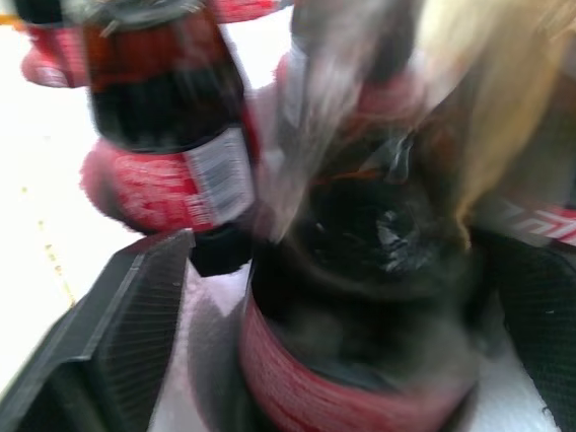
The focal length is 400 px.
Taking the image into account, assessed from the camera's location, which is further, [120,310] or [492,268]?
[492,268]

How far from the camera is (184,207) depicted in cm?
11.9

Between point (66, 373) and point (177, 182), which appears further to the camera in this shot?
point (177, 182)

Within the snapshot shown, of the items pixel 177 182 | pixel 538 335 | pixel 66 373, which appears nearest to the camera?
pixel 66 373

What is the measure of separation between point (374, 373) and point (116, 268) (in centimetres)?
5.3

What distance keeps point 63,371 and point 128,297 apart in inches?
0.57

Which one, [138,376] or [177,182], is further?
[177,182]

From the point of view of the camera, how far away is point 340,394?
3.02 inches

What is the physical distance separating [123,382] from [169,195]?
6.5cm

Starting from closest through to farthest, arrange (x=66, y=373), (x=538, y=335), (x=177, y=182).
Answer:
(x=66, y=373)
(x=538, y=335)
(x=177, y=182)

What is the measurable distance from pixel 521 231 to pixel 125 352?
81 millimetres

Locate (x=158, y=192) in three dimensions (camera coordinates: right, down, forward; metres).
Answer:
(-0.038, -0.007, 0.117)

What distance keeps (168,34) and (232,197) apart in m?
0.049

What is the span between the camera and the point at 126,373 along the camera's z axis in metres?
0.063

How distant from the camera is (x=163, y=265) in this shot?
0.267 feet

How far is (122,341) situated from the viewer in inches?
2.44

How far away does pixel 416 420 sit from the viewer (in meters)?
0.085

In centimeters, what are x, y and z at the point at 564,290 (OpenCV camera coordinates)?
(4.9, 1.3, 7.2)

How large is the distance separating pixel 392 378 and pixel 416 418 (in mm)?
15

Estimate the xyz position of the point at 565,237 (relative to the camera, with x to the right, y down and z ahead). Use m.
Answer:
(0.060, 0.005, 0.089)

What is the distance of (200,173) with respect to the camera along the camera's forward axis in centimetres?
11.6

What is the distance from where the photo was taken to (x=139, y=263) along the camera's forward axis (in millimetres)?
74

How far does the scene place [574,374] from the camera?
2.73 inches
